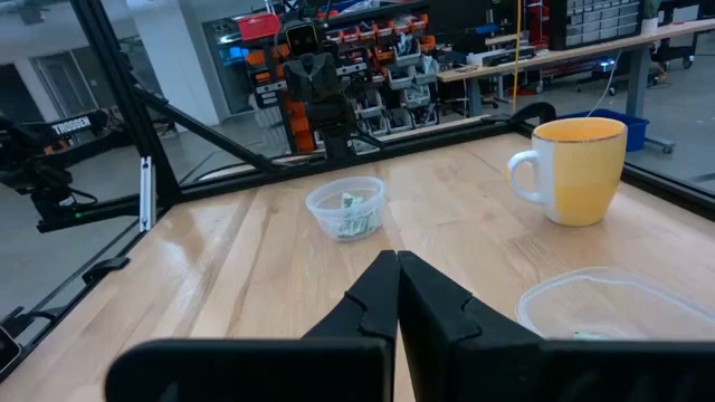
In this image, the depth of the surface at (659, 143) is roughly 94.2 inches.
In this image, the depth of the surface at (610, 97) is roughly 127.8 inches.
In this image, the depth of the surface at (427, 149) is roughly 29.5 inches.
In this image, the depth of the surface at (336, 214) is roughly 17.6 inches.
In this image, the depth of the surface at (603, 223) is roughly 15.7 inches.
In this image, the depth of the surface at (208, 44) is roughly 191.8 inches.
